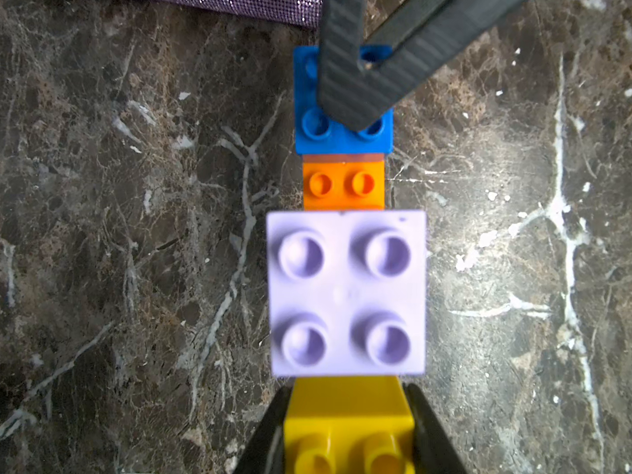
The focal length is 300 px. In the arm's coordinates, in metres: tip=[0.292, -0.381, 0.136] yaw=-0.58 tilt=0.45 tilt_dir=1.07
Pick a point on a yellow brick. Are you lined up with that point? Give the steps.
Yellow brick: pixel (348, 419)
Where the gripper would land: (342, 398)
Gap right in the picture ≈ 0.002 m
Gap up in the picture ≈ 0.010 m, ignoring height (the point only appears below the landing spot because of the viewpoint)
Picture right, in the arm's axes = (cos(yaw), sin(yaw)) = (cos(-0.58), sin(-0.58)) = (0.836, -0.548)
Picture up, in the arm's axes = (-sin(yaw), cos(yaw)) = (0.548, 0.836)
Move = gap right * picture right + gap up * picture up = 0.002 * (0.836, -0.548) + 0.010 * (0.548, 0.836) = (0.007, 0.007) m
Target = tip + move = (0.292, -0.381) + (0.007, 0.007) = (0.299, -0.374) m
Distance to move = sqrt(0.007^2 + 0.007^2) = 0.010 m
Lined up (within 0.02 m)? 0.010 < 0.02, so yes
